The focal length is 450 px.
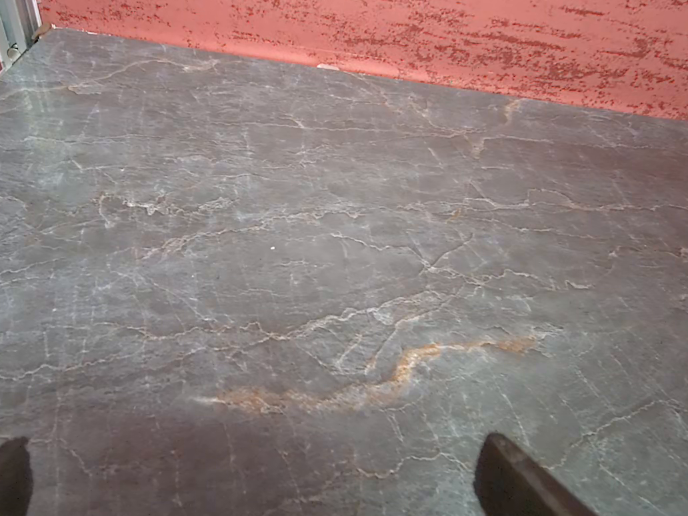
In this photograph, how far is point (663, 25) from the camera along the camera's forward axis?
16.85 inches

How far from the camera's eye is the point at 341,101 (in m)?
0.374

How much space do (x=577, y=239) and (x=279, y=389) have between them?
219mm

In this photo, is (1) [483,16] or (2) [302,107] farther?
(1) [483,16]

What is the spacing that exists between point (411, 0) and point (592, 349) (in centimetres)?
29.4

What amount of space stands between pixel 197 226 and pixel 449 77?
0.310 meters

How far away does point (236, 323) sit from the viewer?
8.80 inches

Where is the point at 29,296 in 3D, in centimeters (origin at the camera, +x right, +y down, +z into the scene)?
(-15.7, 1.9, 20.2)

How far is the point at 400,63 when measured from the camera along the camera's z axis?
44.0 cm

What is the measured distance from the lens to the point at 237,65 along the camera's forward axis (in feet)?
1.248

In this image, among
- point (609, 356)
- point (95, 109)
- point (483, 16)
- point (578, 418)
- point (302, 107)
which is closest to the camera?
point (578, 418)

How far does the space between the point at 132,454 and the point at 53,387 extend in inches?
1.83

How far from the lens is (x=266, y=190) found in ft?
0.942

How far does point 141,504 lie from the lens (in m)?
0.166

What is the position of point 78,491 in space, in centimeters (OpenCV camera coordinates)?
(-10.0, 8.2, 16.2)

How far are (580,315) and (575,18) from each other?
0.272 m

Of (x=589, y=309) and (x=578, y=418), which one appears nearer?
(x=578, y=418)

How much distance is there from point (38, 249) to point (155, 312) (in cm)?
7.8

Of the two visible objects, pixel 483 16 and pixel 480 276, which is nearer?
pixel 480 276

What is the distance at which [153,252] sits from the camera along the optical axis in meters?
0.236

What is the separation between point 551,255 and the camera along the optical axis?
0.308 metres

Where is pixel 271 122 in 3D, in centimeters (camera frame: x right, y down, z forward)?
(-5.7, -9.9, 33.6)

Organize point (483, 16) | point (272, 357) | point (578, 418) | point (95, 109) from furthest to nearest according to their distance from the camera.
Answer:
1. point (483, 16)
2. point (95, 109)
3. point (578, 418)
4. point (272, 357)
